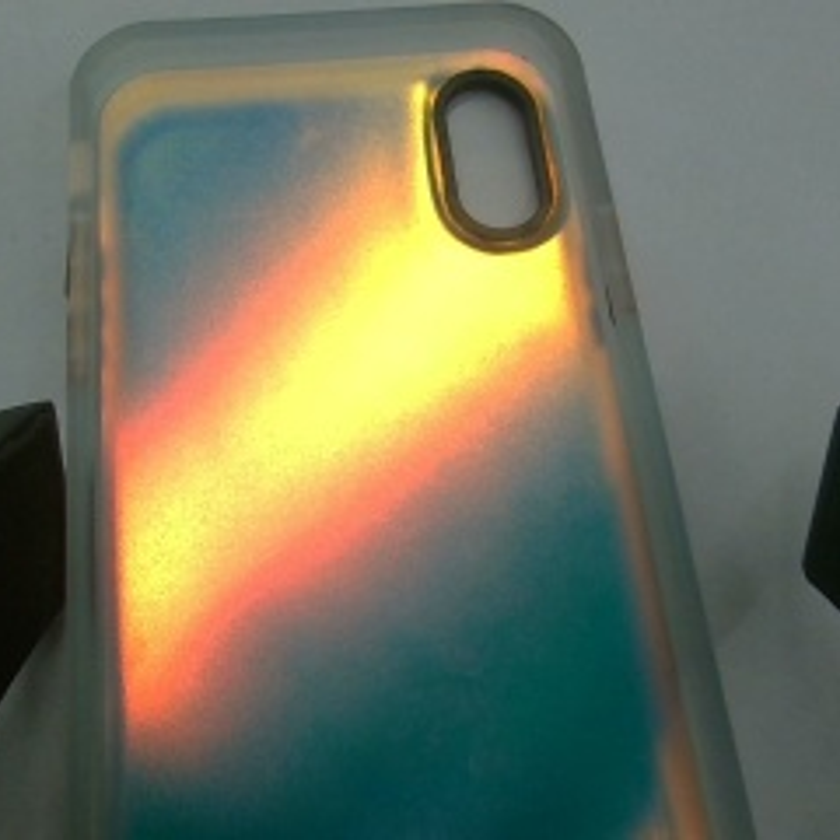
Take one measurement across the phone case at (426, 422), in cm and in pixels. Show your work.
Real span ≈ 8.1 cm
Endpoints: (73, 426), (657, 421)
Span in the image = sqrt((657 - 73)^2 + (426 - 421)^2) = 584 px
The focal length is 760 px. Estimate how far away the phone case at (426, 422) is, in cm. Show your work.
Depth = focal length * real span / span in the image = 760 * 8.1 / 584 = 10.5 cm
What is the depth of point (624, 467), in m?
0.106
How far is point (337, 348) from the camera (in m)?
0.109
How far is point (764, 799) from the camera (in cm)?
9.4
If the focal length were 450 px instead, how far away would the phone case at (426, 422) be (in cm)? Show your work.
Depth = focal length * real span / span in the image = 450 * 8.1 / 584 = 6.2 cm
